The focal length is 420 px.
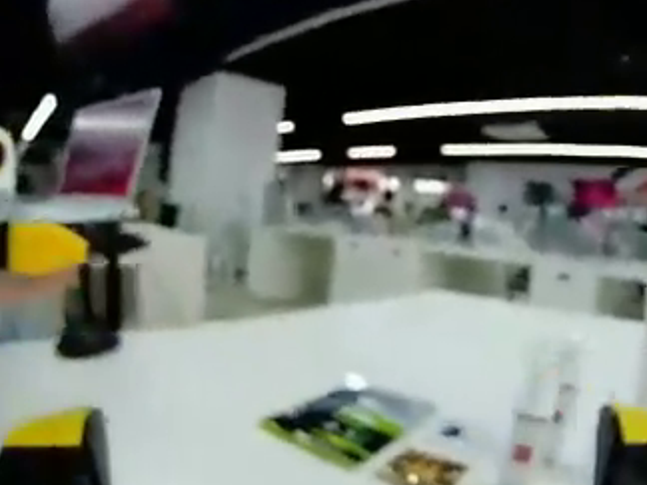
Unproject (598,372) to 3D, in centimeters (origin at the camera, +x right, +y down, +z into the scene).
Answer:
(41.6, 20.5, 53.0)

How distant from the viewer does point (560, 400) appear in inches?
11.84

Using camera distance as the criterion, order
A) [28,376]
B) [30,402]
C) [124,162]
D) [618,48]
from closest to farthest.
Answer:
[30,402], [28,376], [124,162], [618,48]

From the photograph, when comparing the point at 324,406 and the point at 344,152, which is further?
the point at 344,152

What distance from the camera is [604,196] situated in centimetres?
419.4

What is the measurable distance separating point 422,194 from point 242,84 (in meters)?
2.50

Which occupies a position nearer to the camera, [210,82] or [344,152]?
[210,82]

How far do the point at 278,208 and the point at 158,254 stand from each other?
96.93 inches

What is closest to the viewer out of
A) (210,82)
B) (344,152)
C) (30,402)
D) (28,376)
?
(30,402)

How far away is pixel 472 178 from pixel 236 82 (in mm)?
3153

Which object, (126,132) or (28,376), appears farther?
(126,132)

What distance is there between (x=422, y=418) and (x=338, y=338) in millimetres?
300

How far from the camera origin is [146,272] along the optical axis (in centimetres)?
200.2

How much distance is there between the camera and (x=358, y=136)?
575.7cm

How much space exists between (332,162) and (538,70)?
9.713 feet

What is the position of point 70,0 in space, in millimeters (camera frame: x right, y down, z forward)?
(-645, -590, 795)

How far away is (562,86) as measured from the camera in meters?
3.93

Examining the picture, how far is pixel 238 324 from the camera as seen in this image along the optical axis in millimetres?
751

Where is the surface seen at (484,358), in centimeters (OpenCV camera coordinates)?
(25.0, 18.4, 61.7)

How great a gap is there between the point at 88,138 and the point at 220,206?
3.45 m

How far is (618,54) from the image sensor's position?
2968mm

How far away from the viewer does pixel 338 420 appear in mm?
415

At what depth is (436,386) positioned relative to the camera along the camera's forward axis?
1.674 ft
